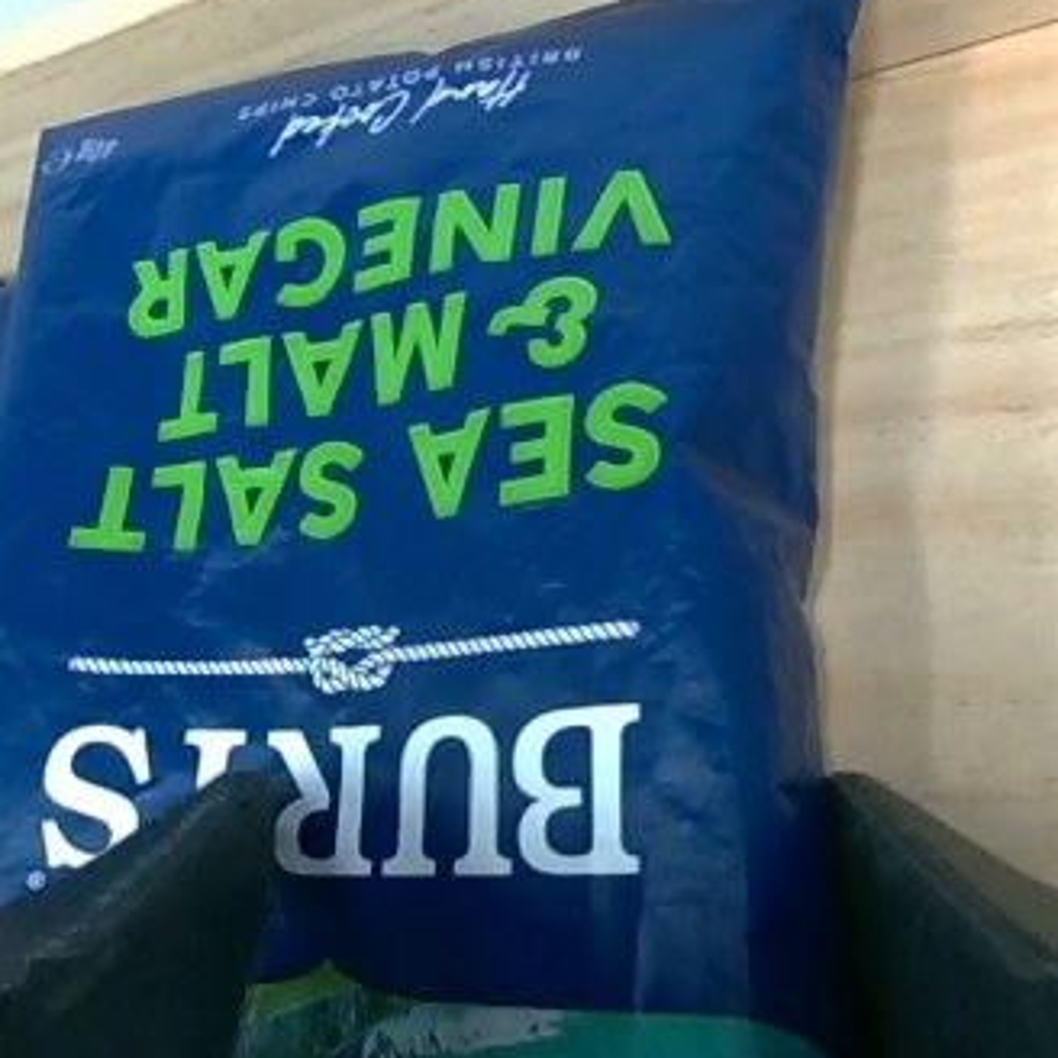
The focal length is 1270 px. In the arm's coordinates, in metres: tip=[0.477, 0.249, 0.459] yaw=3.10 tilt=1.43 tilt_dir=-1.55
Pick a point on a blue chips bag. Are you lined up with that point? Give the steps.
Blue chips bag: pixel (401, 462)
Spot straight below the gripper: (539, 800)
Error right in the picture ≈ -0.009 m
Error up in the picture ≈ 0.037 m
Picture right, in the arm's axes = (cos(yaw), sin(yaw)) = (cos(3.10), sin(3.10)) = (-0.999, 0.042)
Picture up, in the arm's axes = (-sin(yaw), cos(yaw)) = (-0.042, -0.999)
Move = error right × picture right + error up × picture up = -0.009 × (-0.999, 0.042) + 0.037 × (-0.042, -0.999) = (0.007, -0.037) m
Target = tip + move = (0.477, 0.249) + (0.007, -0.037) = (0.484, 0.212) m
Length of the move = √(0.007² + (-0.037)²) = 0.038 m
Lined up (within 0.02 m)? 0.038 ≥ 0.02, so no
